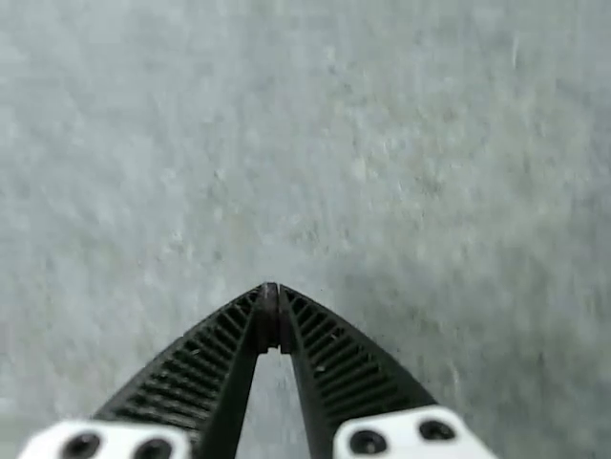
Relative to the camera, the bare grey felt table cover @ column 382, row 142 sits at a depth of 17.3 cm.
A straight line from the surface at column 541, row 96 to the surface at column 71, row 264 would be 20.0 cm long.
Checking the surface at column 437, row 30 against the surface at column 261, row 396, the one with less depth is the surface at column 261, row 396.
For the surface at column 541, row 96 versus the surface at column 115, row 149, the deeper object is the surface at column 115, row 149.
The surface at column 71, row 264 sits 18.6 cm from the camera.
